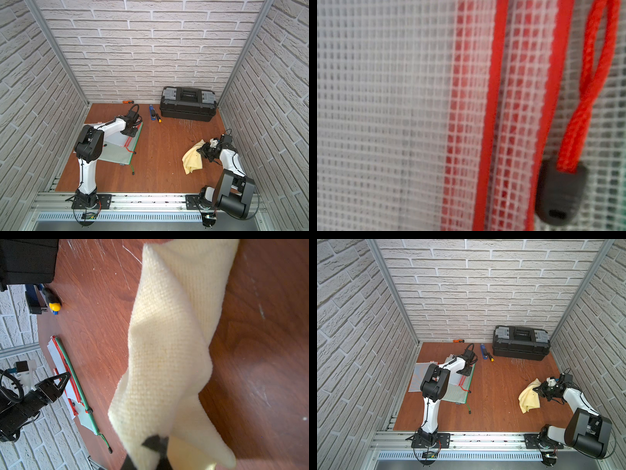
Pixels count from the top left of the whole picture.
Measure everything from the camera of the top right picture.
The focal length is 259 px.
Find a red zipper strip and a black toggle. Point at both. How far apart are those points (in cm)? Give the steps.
Red zipper strip: pixel (482, 156), depth: about 8.9 cm
Black toggle: pixel (560, 196), depth: about 8.4 cm
Difference in the image plane: about 2.8 cm
Depth difference = 8.9 - 8.4 = 0.5 cm
Total distance = sqrt(difference in the image plane^2 + depth difference^2) = sqrt(2.8^2 + 0.5^2) = 2.8 cm
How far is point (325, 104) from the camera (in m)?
0.10
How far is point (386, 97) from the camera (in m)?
0.09
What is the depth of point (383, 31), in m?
0.09
